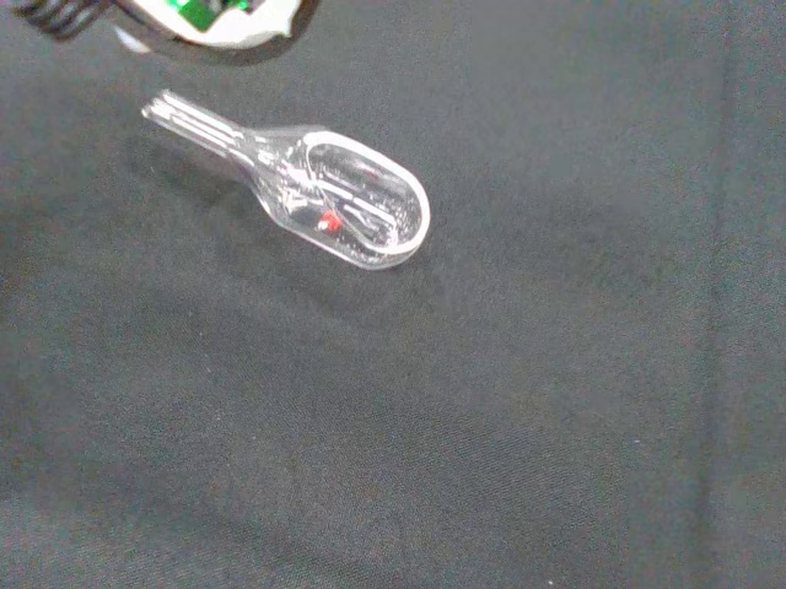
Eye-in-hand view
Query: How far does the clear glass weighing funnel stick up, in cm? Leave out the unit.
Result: 1.7
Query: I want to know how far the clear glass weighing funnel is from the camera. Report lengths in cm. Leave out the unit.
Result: 25.9
